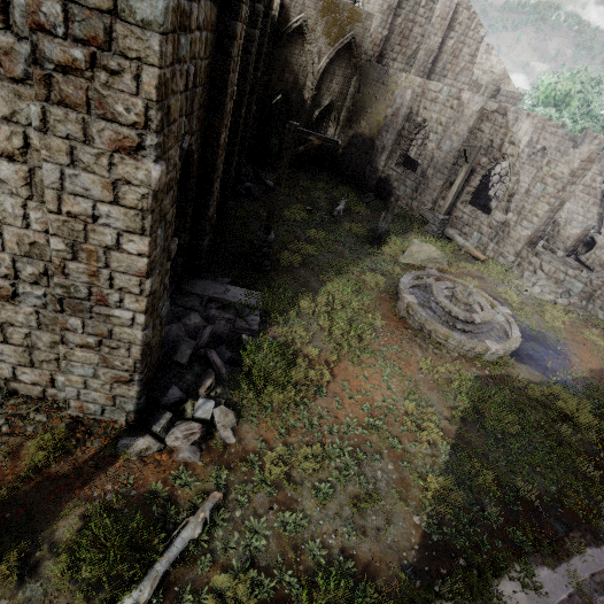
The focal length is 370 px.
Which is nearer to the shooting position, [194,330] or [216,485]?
[216,485]

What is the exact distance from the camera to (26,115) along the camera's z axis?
407 centimetres

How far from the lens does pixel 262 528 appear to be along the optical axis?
20.4 feet

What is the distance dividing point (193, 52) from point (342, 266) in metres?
8.89

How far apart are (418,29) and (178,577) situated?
3108 centimetres

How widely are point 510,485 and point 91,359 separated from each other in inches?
336

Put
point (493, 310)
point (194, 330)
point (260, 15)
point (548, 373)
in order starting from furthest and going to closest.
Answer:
point (493, 310) > point (548, 373) > point (260, 15) > point (194, 330)

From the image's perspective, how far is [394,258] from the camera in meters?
15.8

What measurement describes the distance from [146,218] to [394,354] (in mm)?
7831

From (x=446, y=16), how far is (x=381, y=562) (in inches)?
1225

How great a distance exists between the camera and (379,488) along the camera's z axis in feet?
23.8

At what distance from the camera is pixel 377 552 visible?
638 centimetres

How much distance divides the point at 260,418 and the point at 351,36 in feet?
79.0

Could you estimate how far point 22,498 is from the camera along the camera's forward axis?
18.6ft

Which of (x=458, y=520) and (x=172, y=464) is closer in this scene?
(x=172, y=464)

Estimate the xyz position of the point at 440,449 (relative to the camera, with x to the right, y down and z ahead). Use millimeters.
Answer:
(2995, 3166, 8304)

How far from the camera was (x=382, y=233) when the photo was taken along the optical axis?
1631 centimetres

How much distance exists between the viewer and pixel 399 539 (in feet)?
21.8

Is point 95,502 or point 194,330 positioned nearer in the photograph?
point 95,502

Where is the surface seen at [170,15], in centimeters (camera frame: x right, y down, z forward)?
(-130, -284, 342)

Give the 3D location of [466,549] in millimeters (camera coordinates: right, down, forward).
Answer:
(2805, 4191, 6665)

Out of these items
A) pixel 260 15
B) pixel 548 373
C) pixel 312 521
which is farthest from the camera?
pixel 548 373

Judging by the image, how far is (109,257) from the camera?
16.0 feet
